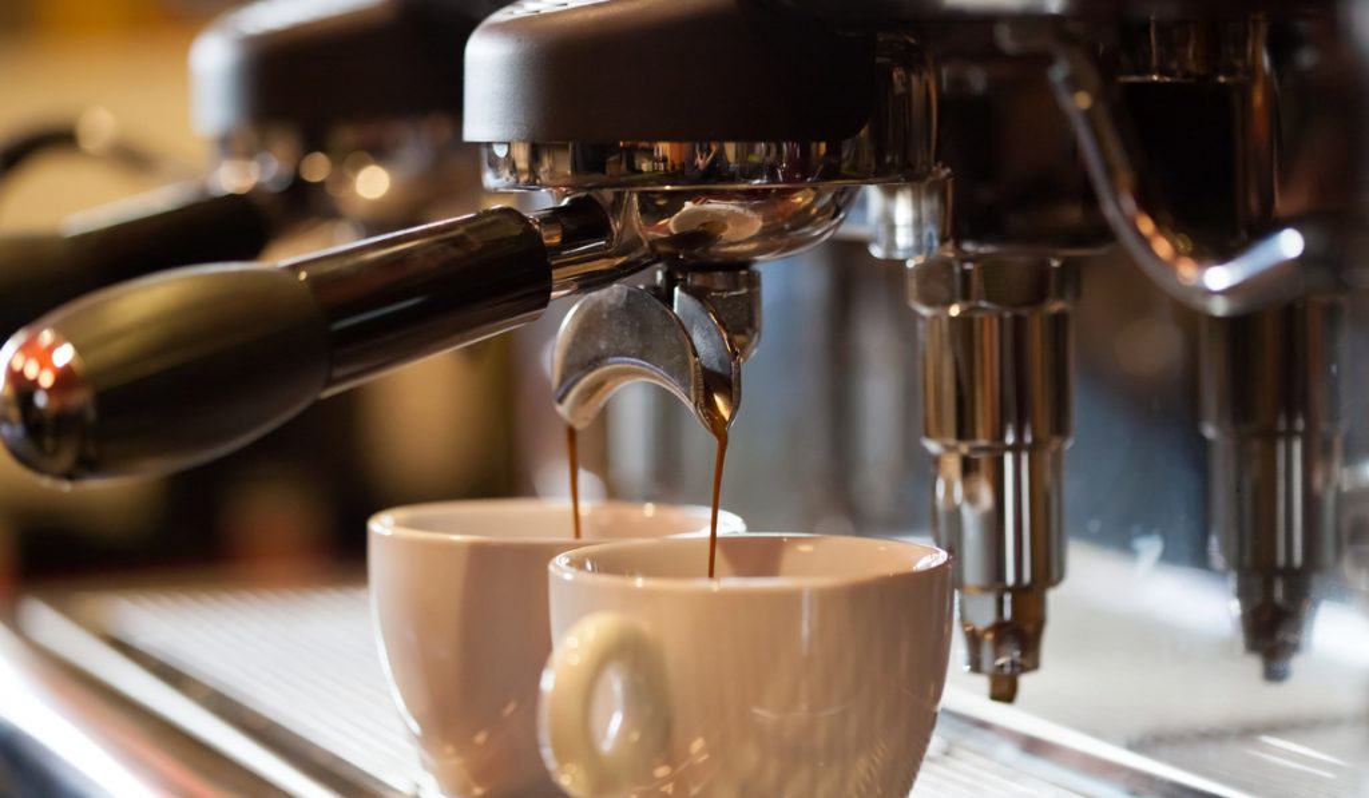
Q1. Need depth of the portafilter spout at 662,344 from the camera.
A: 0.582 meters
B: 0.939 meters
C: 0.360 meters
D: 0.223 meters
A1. A

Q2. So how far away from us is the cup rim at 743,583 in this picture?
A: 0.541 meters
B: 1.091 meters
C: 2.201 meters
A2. A

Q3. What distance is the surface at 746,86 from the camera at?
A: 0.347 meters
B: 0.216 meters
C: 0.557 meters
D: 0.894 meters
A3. C

